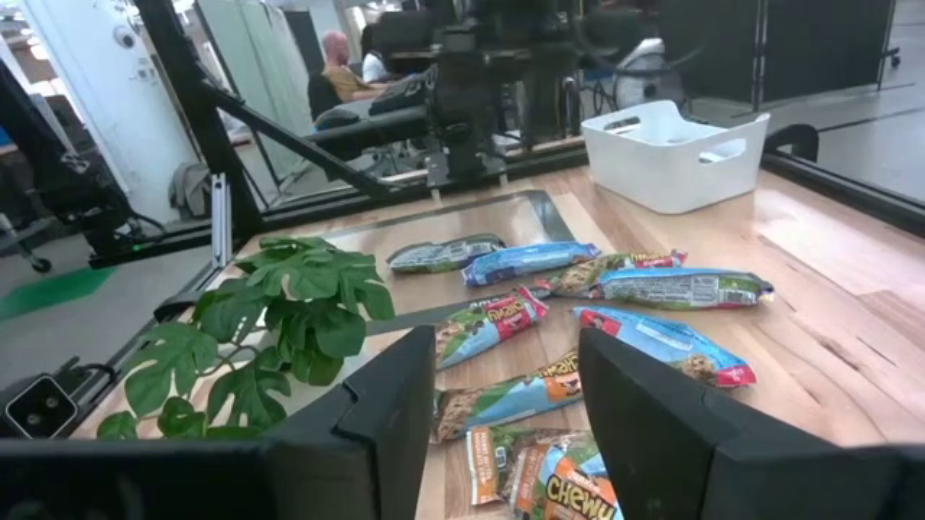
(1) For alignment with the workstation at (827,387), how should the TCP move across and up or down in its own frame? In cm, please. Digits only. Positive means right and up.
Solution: 20.4, -11.0
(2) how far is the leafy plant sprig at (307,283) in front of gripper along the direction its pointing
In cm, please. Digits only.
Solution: 13.1
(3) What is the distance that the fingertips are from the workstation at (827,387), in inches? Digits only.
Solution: 10.6
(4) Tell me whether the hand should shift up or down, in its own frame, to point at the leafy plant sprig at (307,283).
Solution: down
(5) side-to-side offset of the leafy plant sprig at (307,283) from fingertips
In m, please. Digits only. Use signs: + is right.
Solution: -0.094
